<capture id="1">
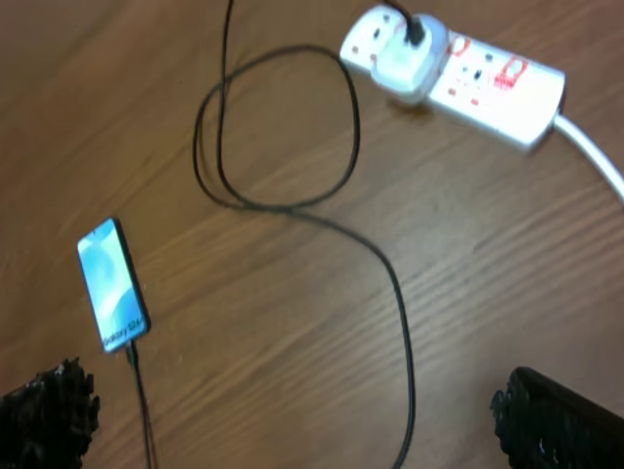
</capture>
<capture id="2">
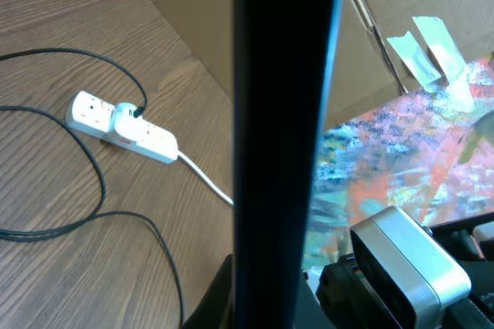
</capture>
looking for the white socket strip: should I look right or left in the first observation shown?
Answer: right
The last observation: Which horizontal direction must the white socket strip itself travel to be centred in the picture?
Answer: right
